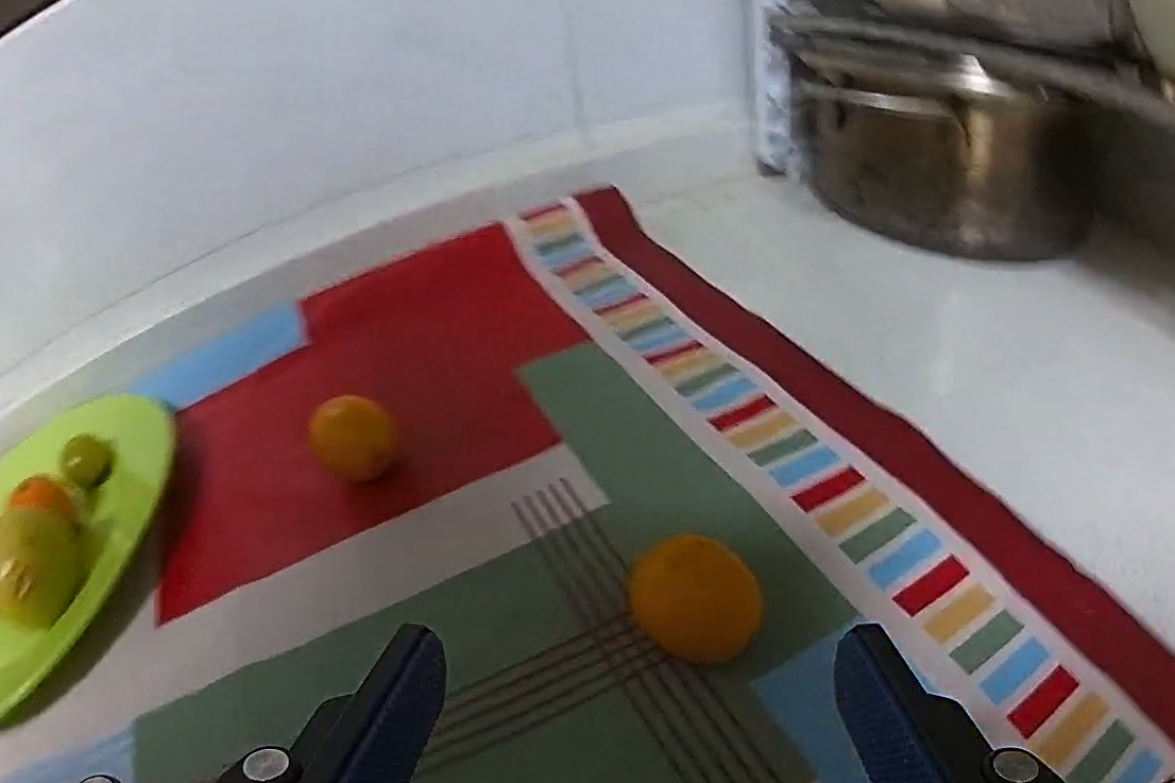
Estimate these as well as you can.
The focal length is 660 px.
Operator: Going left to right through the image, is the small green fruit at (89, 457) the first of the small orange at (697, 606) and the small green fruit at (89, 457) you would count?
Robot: Yes.
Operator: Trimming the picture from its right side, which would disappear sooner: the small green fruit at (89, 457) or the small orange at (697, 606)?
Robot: The small orange.
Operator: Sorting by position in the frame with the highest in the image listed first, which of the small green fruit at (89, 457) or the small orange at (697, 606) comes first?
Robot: The small green fruit.
